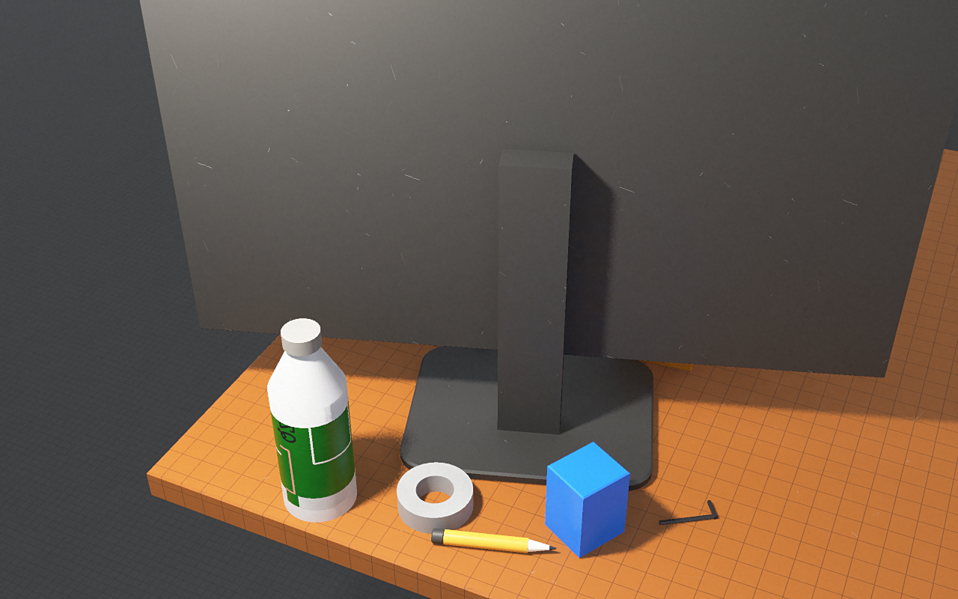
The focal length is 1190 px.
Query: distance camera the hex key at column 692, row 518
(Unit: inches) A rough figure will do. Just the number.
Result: 38
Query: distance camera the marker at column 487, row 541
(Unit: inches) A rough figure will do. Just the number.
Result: 37
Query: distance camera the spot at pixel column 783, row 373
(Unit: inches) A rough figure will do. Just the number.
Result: 45
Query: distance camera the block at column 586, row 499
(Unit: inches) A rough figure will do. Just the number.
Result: 36
